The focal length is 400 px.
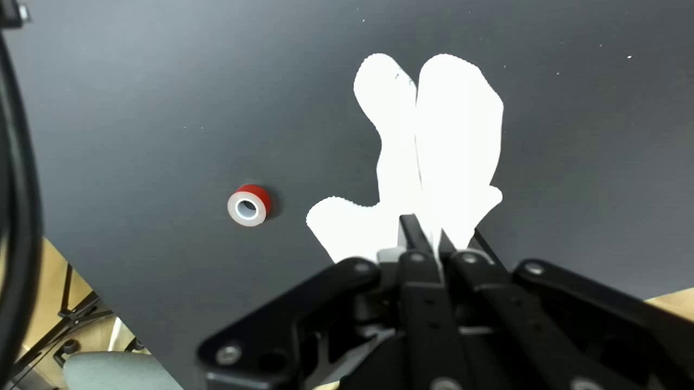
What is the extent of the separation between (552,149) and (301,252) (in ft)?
1.164

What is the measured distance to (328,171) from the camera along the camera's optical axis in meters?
0.515

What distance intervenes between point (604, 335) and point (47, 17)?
0.617 m

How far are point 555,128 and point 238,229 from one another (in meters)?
0.433

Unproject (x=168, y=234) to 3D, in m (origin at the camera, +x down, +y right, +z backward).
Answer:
(0.056, -0.270, -0.594)

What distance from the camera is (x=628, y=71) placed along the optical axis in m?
0.422

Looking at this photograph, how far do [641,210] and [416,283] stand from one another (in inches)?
20.18

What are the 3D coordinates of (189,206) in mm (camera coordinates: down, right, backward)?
(14, -228, -567)

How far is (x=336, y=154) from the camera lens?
0.503 metres

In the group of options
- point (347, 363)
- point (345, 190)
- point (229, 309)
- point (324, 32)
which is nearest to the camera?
point (347, 363)

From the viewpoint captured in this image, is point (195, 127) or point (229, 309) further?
point (229, 309)

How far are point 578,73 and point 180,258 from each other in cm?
58.3

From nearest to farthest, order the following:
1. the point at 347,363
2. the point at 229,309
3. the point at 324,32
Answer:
the point at 347,363, the point at 324,32, the point at 229,309

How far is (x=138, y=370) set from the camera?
1.273 m

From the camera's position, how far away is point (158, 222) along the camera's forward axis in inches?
23.07

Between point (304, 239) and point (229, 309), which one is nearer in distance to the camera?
point (304, 239)

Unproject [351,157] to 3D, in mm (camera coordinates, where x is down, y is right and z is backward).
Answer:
(-50, 2, -503)

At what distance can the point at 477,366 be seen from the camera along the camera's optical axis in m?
0.085

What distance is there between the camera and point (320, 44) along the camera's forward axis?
0.447m

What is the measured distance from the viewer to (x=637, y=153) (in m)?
0.460

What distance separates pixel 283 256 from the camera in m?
0.584

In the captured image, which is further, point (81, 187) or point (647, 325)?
point (81, 187)

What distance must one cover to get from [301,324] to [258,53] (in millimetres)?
426
